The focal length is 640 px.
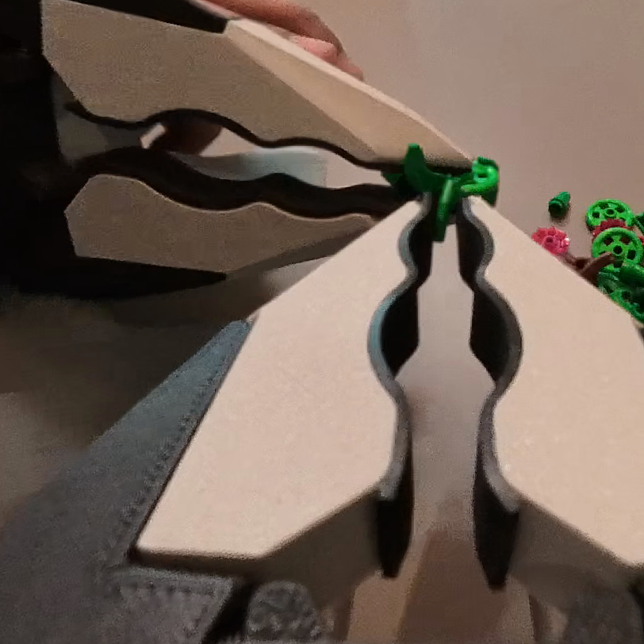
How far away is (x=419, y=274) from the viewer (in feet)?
0.384

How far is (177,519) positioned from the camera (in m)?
0.074

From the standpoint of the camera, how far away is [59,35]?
15.2 centimetres

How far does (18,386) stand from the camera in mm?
255

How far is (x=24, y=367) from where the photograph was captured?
259mm

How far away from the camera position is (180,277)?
17.8 cm

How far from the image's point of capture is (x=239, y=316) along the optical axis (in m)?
0.251

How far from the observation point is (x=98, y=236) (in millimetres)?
177
